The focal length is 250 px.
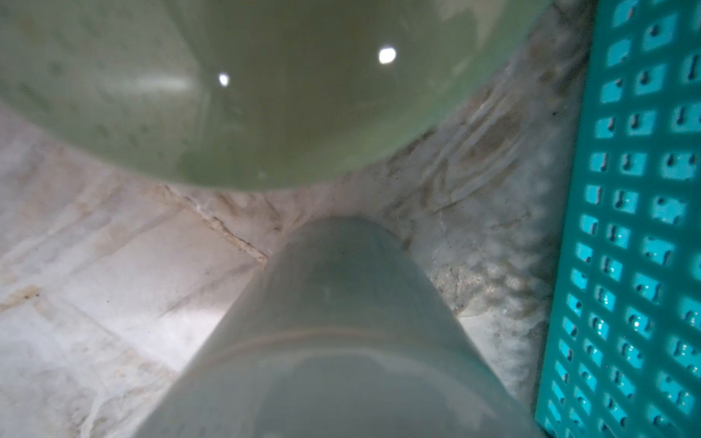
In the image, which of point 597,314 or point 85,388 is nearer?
point 597,314

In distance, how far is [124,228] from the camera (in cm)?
11.3

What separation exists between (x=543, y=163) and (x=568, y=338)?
73 mm

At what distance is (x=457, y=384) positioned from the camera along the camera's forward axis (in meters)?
0.075

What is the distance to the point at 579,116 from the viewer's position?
108 mm

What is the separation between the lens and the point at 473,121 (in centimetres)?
10.8

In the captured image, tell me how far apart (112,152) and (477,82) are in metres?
0.152

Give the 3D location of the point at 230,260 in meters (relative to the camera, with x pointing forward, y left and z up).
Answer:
(0.117, 0.056, -0.019)

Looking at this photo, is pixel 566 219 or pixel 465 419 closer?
pixel 465 419

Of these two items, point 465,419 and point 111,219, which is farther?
point 111,219

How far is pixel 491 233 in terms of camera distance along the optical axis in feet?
0.389

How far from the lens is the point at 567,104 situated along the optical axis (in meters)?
0.107

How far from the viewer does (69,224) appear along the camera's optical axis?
0.365 feet

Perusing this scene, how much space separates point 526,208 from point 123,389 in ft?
0.727

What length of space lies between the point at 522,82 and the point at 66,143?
188 mm

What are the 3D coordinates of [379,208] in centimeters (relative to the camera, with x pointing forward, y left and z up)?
(11.5, -1.3, 0.4)

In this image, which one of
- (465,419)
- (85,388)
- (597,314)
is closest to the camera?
(465,419)

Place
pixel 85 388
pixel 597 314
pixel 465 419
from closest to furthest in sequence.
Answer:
pixel 465 419
pixel 597 314
pixel 85 388

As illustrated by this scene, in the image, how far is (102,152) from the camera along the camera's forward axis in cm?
10.5

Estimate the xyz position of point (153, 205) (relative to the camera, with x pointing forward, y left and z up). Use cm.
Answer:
(11.1, 8.8, 0.5)

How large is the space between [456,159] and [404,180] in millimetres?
23

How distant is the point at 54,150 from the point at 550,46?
0.204 metres

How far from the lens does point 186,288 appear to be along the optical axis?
0.120 meters
